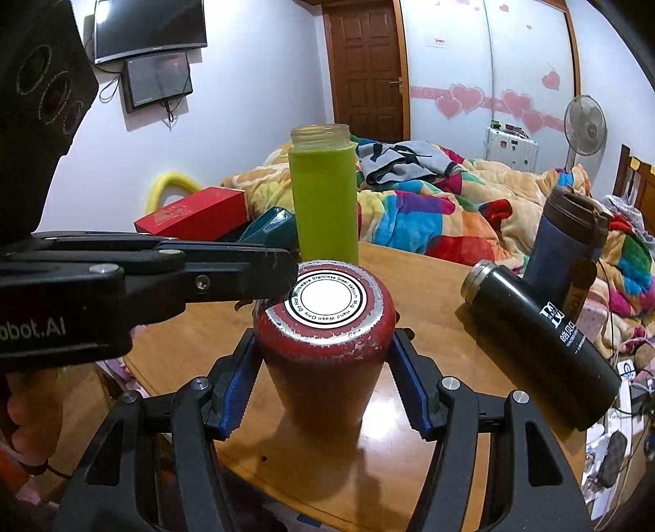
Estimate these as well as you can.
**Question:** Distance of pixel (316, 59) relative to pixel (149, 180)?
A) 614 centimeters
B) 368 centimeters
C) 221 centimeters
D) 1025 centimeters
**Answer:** C)

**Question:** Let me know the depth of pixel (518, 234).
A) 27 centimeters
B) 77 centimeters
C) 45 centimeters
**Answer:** C)

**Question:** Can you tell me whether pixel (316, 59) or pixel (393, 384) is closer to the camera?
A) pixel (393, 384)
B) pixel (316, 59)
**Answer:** A)

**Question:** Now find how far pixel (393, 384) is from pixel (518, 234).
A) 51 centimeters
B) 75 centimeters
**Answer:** A)

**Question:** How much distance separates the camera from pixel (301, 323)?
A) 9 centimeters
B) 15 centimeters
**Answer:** A)

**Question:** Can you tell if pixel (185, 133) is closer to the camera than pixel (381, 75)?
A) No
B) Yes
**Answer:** B)

